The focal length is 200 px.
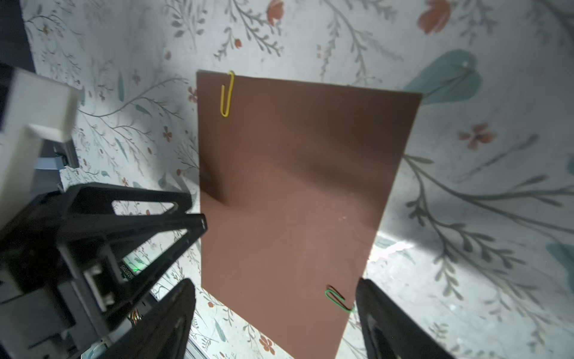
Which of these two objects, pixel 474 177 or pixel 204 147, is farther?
pixel 204 147

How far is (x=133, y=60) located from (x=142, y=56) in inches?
0.64

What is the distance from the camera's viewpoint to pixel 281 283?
0.542ft

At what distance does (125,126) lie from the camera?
0.754 feet

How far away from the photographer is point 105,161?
11.20 inches

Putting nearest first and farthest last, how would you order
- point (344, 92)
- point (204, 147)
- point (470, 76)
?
point (470, 76) → point (344, 92) → point (204, 147)

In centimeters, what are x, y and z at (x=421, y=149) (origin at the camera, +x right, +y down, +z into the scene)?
(6.8, -1.2, 9.5)

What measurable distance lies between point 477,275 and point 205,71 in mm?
197

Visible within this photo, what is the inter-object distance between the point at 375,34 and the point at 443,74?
0.109ft

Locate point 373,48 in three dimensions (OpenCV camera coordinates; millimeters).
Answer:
(45, -56, 95)

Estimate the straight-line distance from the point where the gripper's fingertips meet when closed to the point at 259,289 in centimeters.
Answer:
9.8

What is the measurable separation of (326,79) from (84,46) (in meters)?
0.293

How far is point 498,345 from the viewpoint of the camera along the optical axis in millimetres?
98

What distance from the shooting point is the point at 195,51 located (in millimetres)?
150

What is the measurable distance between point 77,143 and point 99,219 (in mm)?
301

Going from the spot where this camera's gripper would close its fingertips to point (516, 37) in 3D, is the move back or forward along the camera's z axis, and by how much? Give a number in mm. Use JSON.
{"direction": "back", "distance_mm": 23}

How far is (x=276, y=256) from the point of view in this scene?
0.527ft

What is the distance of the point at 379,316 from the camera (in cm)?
7.7

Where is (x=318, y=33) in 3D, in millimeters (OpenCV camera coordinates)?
(21, -69, 105)

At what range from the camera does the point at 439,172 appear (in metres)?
0.093

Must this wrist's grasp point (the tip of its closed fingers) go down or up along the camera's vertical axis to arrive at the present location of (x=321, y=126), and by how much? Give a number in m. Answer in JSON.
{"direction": "up", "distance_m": 0.077}

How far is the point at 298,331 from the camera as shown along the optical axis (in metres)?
0.169

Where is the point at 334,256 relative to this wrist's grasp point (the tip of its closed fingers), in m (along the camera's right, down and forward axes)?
(0.037, -0.001, 0.038)

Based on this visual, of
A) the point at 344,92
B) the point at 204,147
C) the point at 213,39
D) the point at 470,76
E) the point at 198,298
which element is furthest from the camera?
the point at 198,298

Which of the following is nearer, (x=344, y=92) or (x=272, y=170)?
(x=344, y=92)

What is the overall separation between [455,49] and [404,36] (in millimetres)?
20
